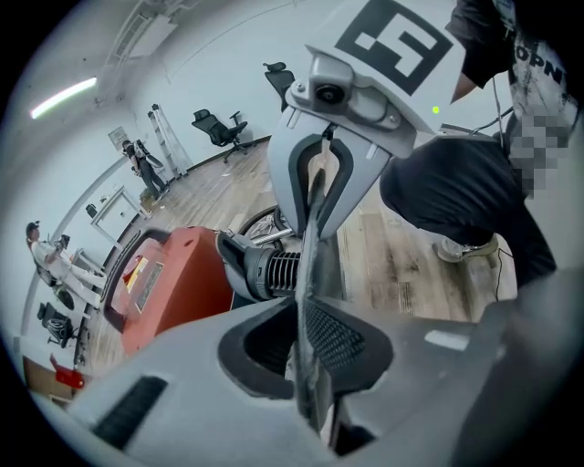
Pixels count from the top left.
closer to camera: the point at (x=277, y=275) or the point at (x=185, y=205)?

the point at (x=277, y=275)

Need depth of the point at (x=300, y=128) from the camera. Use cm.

8.9 cm

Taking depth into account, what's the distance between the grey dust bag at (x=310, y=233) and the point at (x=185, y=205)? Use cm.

204.3 cm

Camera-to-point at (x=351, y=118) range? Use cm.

7.8 cm

